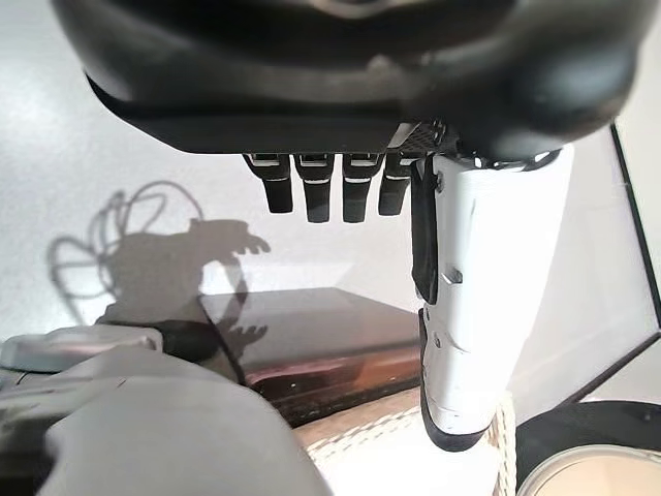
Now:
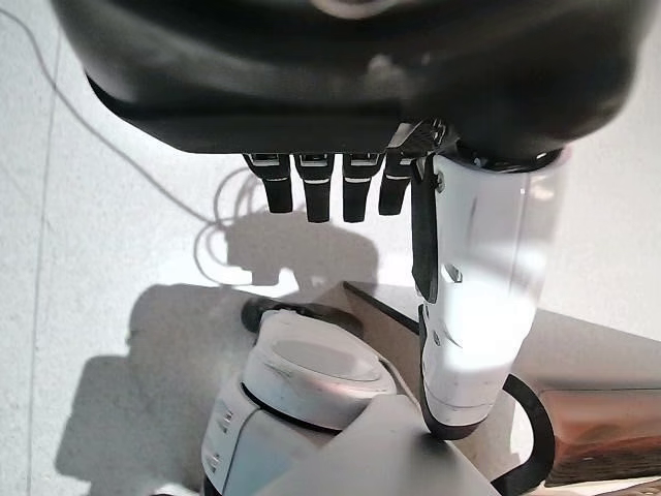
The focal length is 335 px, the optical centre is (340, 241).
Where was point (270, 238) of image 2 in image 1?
[110, 265]
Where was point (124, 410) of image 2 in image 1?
out of view
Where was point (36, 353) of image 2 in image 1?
out of view
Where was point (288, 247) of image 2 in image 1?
[132, 271]
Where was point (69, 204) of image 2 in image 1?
out of view
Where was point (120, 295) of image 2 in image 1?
out of view
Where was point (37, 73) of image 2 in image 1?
out of view
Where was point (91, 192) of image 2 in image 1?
out of view
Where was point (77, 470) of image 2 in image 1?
out of view
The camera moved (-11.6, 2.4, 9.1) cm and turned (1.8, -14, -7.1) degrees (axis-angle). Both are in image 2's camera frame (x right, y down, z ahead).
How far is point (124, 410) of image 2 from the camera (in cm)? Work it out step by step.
Match in image 1: out of view, so can't triangulate
Depth by eye ≈ 43.1 cm
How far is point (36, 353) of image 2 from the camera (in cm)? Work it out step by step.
Match in image 1: out of view, so can't triangulate
Depth by eye ≈ 41.2 cm
